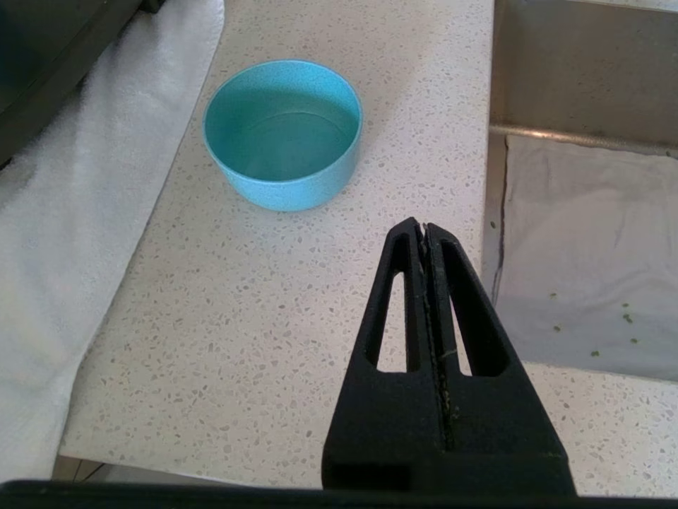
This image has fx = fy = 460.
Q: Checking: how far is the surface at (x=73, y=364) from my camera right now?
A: 32 centimetres
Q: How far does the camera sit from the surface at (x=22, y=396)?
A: 31 centimetres
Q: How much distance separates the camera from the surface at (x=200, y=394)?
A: 31 centimetres
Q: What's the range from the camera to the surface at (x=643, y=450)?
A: 27 centimetres
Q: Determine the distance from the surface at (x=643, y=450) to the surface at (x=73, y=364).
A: 38 centimetres
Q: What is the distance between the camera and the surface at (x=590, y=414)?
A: 28 centimetres
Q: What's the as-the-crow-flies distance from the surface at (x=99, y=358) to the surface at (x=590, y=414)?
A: 33 centimetres
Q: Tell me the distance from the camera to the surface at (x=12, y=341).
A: 33 centimetres
